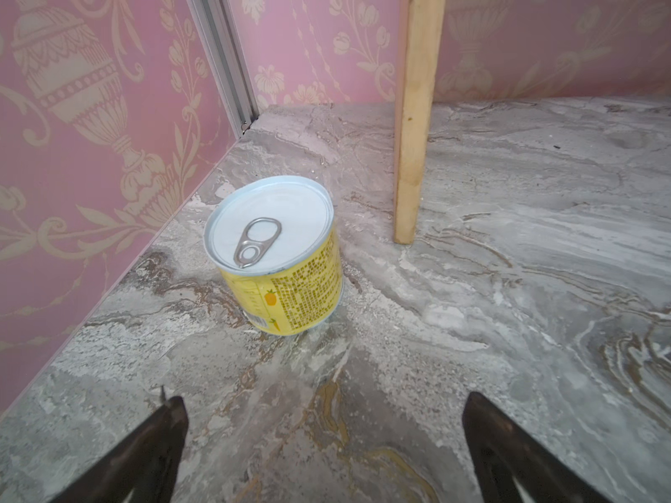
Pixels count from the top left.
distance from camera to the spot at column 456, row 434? 14 centimetres
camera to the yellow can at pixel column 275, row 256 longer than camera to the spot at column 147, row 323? No
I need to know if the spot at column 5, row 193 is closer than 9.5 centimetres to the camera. No
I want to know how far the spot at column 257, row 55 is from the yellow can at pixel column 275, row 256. 38 centimetres
